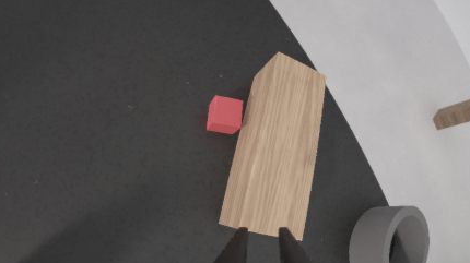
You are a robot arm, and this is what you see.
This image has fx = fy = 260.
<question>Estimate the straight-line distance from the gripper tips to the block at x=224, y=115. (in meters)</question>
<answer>The fingertips are 0.11 meters from the block at x=224, y=115.</answer>
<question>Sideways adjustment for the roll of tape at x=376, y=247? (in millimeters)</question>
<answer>About 111 millimeters right.</answer>
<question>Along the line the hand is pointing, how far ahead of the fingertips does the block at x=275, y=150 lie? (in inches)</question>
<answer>Around 3 inches to go.</answer>
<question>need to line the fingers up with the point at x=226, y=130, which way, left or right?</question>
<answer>The point at x=226, y=130? left.</answer>
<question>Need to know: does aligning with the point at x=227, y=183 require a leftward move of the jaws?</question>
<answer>Yep</answer>
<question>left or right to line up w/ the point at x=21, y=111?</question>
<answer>The point at x=21, y=111? left.</answer>
